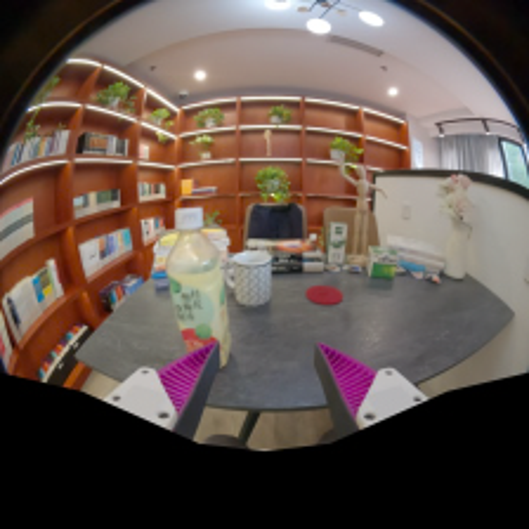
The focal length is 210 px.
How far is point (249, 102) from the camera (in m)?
2.07
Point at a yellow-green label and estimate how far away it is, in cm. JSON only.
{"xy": [199, 282], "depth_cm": 20.3}
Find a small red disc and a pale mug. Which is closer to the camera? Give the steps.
Small red disc: at (324, 294), depth ≈ 46.0 cm
Pale mug: at (251, 277), depth ≈ 39.6 cm
Comparison: 39.6 < 46.0
Closer to the camera: pale mug
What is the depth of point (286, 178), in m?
2.43
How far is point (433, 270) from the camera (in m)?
0.52
